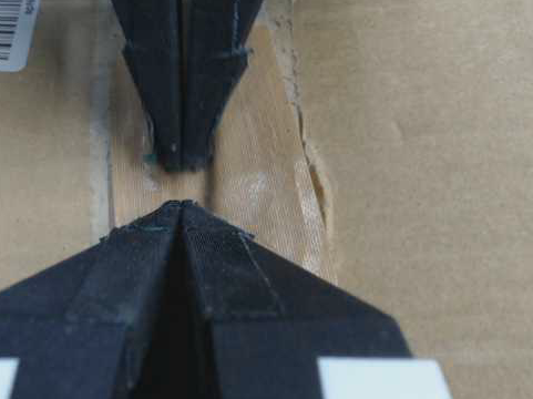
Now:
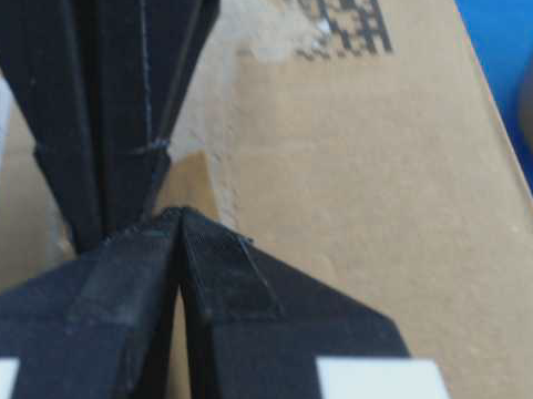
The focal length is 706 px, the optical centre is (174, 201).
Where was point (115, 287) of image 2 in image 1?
on the gripper
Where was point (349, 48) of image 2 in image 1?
out of view
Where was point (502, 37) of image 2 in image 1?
out of view
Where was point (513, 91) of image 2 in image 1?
out of view
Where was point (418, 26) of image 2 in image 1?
out of view
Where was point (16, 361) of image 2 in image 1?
on the gripper
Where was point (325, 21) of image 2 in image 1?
out of view
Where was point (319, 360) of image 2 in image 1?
on the gripper
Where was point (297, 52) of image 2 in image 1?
out of view
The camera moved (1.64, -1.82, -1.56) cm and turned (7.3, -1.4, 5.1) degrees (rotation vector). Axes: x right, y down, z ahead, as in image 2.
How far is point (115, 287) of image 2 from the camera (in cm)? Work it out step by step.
In image 1: it moves with the camera, so can't triangulate
Depth by eye ≈ 8.9 cm
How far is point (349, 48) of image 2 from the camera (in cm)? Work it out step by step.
In image 1: out of view, so can't triangulate
Depth by eye ≈ 22.9 cm
